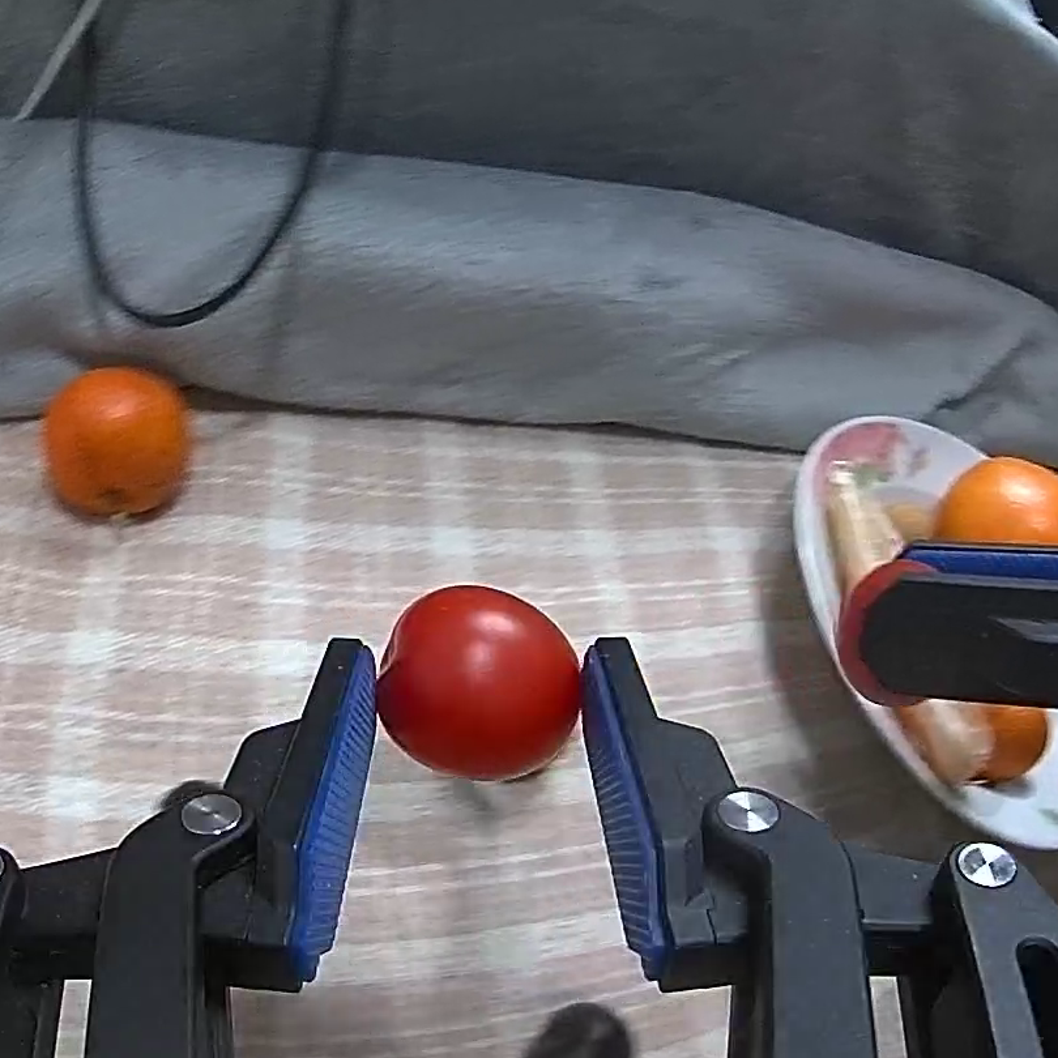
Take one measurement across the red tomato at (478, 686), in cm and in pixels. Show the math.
True span ~ 3.1 cm
Edges: (478, 585), (478, 780)
Span in pixels = 780 - 585 = 195 px
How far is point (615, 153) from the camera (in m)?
0.26
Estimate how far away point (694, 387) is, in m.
0.28
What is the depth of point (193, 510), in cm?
21.4
